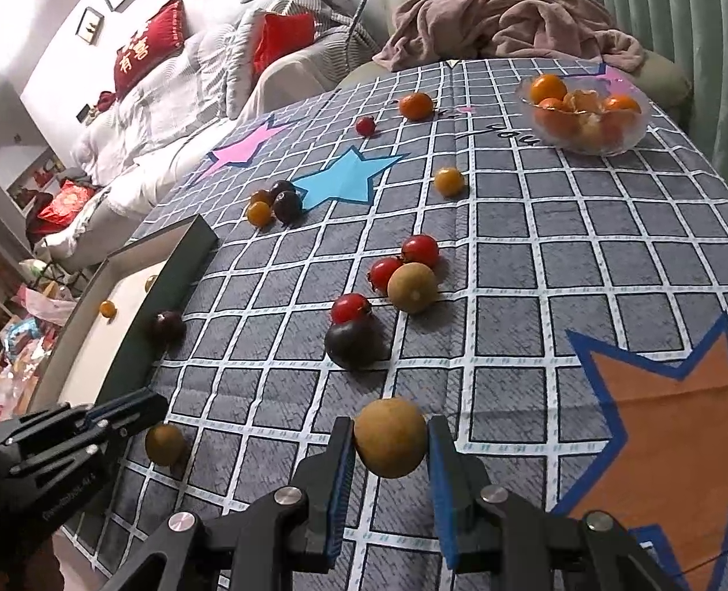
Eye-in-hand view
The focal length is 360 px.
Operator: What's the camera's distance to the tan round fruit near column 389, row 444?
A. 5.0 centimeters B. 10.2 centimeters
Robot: B. 10.2 centimeters
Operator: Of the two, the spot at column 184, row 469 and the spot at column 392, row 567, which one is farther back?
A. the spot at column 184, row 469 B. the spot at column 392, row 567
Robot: A. the spot at column 184, row 469
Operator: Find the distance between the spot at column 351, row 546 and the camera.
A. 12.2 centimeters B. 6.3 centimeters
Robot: A. 12.2 centimeters
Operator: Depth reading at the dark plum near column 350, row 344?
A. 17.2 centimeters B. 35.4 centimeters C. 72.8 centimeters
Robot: A. 17.2 centimeters
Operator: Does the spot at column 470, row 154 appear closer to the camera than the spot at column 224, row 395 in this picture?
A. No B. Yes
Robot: A. No
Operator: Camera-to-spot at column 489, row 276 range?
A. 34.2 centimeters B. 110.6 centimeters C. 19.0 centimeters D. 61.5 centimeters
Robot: C. 19.0 centimeters
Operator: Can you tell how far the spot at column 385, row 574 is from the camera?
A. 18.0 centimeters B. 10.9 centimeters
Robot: B. 10.9 centimeters
